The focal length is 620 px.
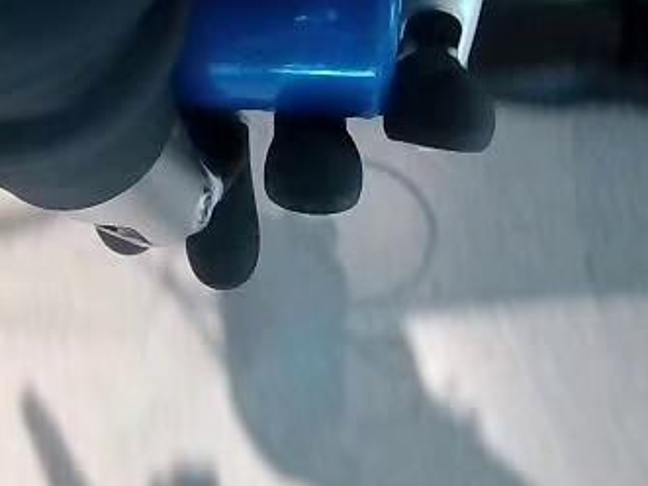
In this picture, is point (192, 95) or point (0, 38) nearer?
point (0, 38)

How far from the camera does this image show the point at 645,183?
435 mm

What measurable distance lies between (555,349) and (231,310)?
0.676 ft

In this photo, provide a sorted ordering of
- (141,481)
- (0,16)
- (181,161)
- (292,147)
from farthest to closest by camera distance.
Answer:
(141,481), (292,147), (181,161), (0,16)

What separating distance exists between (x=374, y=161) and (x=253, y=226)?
291 millimetres

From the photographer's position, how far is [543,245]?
42.7 centimetres

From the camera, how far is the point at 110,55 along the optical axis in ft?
0.22

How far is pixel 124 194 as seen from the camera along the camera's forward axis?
0.09 meters

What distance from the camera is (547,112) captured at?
43.7 cm

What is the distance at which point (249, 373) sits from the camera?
1.334 feet

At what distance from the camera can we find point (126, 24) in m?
0.07

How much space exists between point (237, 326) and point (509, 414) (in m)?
0.18

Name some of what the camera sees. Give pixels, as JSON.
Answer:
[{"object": "blue cylindrical crank grip", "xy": [292, 12]}]

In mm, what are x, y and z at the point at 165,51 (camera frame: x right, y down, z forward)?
(-20, -25, 76)

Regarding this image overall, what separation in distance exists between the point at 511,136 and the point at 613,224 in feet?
0.28

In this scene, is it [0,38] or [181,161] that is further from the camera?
[181,161]

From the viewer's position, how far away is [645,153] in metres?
0.44

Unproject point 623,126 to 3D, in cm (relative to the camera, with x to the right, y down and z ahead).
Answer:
(19.4, -7.8, 43.8)
